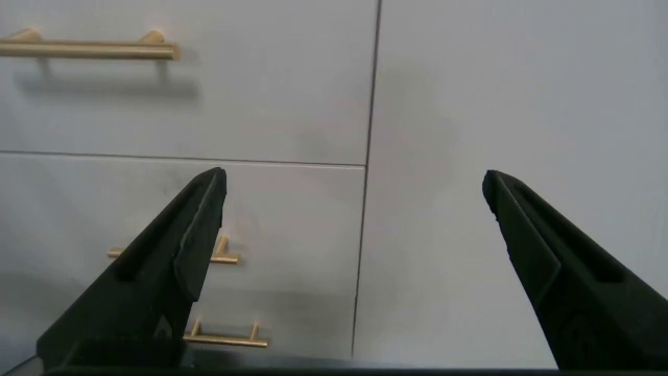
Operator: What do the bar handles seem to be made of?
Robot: They seem to be made of brass or another gold-toned metal.
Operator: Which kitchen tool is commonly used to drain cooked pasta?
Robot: A colander
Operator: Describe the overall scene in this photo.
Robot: The view shows pale, flat cabinet-style fronts, with bar handles on the left side and a plain panel on the right. Two dark gripper fingers reach in from the lower left and lower right. The lighting is fairly dim.
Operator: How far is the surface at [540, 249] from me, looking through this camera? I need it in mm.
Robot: 89
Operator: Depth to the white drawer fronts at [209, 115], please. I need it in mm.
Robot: 255
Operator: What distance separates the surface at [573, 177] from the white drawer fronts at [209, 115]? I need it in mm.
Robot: 292
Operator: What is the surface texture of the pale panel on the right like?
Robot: Smooth and plain
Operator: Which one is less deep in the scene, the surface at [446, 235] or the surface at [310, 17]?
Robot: surface at [310, 17]
